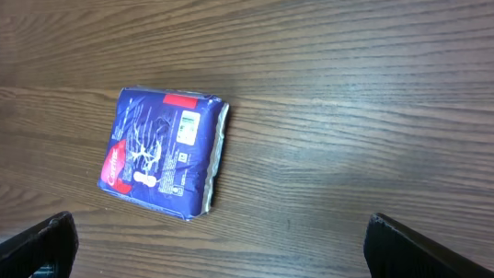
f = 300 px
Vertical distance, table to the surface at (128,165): 6.5cm
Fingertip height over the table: 23.7cm
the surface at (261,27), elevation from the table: 0.0cm
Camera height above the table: 32.7cm
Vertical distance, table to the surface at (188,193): 5.9cm
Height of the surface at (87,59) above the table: 0.0cm
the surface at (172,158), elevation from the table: 6.2cm
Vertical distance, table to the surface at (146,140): 6.3cm
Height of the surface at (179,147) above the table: 6.0cm
